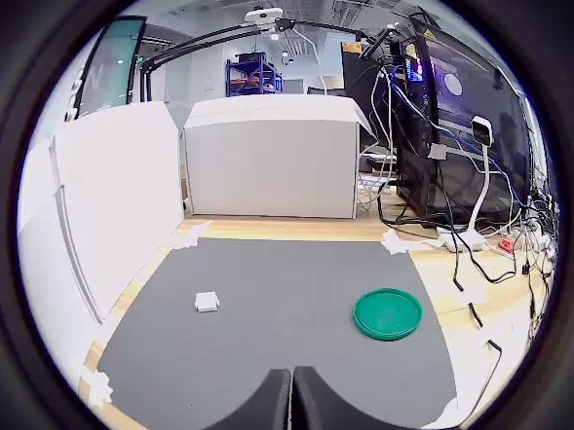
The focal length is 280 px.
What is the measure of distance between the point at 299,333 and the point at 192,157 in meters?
0.407

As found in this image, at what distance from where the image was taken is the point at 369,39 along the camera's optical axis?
0.417m

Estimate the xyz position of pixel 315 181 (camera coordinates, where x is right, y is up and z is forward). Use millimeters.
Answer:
(52, 62, 514)

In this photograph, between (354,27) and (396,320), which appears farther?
(354,27)

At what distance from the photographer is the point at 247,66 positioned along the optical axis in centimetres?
377.9

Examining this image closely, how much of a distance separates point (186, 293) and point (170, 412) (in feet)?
0.656

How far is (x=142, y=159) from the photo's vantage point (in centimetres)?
38.0

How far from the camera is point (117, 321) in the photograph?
0.255m

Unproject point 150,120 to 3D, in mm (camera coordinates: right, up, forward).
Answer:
(-240, 171, 393)

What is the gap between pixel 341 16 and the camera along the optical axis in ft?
11.022

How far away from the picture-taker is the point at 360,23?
343.2cm

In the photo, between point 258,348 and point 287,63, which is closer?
point 258,348

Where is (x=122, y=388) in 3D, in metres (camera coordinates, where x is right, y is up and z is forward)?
(-0.174, -0.179, 0.151)

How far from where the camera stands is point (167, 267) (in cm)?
38.8

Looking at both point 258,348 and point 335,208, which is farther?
point 335,208

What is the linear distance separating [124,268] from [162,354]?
0.543ft

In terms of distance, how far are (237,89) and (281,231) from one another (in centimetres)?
413.3

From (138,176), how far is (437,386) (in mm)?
495

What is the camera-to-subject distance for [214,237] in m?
0.475

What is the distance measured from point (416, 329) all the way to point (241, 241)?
31.8 centimetres

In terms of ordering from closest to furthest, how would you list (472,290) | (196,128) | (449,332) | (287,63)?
1. (449,332)
2. (472,290)
3. (196,128)
4. (287,63)

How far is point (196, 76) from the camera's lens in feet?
12.456

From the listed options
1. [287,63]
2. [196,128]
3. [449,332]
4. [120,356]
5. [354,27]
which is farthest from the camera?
[287,63]
